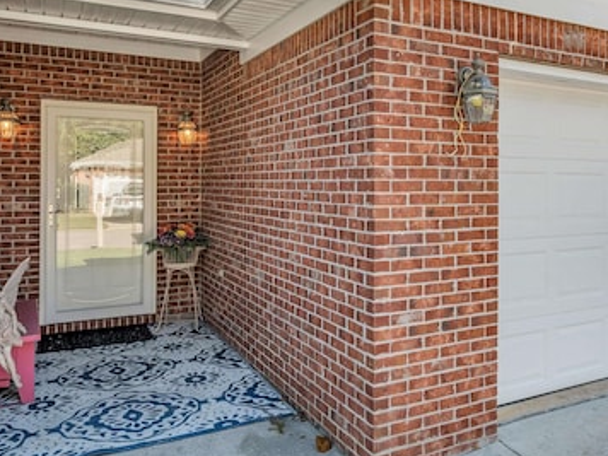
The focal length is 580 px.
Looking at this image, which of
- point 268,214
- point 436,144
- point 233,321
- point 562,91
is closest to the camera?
point 436,144

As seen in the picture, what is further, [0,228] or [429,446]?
[0,228]

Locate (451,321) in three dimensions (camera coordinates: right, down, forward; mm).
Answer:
(877, 555, 3363)

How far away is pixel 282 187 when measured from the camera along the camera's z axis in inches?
172

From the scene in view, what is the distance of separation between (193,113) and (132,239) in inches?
60.9

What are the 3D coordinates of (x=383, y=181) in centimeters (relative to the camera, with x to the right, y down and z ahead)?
(44, -25, 311)

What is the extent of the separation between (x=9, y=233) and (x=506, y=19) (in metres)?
5.15

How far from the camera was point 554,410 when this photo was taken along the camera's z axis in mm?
3920

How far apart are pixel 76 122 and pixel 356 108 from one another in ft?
13.6

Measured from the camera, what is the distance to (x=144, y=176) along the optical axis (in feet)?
21.9

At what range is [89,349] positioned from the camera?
5869mm

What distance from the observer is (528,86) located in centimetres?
381

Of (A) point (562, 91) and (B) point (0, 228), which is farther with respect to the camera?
(B) point (0, 228)

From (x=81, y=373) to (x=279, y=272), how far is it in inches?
77.1

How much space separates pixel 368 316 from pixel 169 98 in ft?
14.2

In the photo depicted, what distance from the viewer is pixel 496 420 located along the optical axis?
11.7 ft

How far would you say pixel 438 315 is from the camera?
10.9ft

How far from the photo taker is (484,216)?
11.2 feet

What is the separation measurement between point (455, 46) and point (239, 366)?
3304mm

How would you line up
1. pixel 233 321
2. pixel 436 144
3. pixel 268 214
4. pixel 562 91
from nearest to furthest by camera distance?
pixel 436 144 → pixel 562 91 → pixel 268 214 → pixel 233 321

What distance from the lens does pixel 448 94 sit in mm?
3233

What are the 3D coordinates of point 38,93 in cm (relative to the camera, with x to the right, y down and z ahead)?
(-262, -137, 615)
